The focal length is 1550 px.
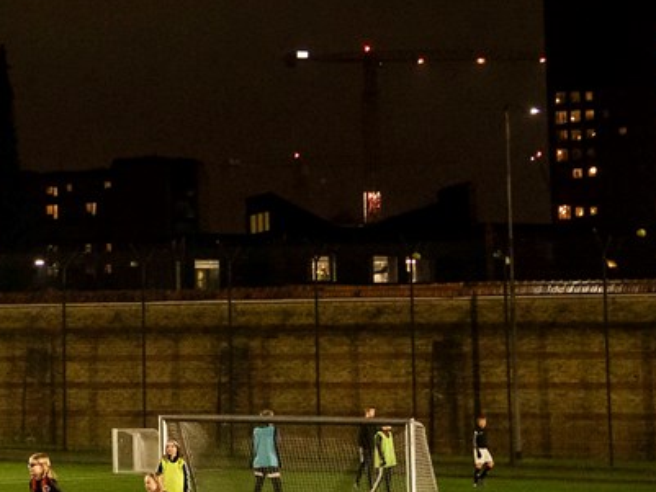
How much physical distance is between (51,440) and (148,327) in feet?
16.9

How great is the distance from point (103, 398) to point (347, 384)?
27.7 ft

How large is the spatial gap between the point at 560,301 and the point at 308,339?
7.90 meters

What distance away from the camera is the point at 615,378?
47.3 meters

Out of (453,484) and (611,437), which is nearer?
(453,484)

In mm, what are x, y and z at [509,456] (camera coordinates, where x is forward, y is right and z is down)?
(47254, 5285, 6225)

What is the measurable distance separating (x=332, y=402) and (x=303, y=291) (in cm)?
410

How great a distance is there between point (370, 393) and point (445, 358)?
2583mm

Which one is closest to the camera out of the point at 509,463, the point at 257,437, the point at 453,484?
the point at 257,437

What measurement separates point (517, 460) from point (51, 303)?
17.1 m

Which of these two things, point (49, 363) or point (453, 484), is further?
point (49, 363)

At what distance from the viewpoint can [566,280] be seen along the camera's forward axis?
5486cm

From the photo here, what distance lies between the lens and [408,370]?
4904 centimetres

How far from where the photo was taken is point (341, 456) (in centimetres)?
4483

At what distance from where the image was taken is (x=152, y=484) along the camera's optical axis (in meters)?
18.1

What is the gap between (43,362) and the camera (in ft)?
172

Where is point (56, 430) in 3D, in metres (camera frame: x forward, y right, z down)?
(52.18, -9.19, 6.31)

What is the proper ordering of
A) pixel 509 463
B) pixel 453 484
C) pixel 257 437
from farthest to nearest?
pixel 509 463, pixel 453 484, pixel 257 437

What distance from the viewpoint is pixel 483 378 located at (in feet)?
159

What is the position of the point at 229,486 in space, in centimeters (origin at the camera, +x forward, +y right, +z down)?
(3514, -222, 542)

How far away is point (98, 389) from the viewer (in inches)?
2039

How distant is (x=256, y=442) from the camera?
2683cm
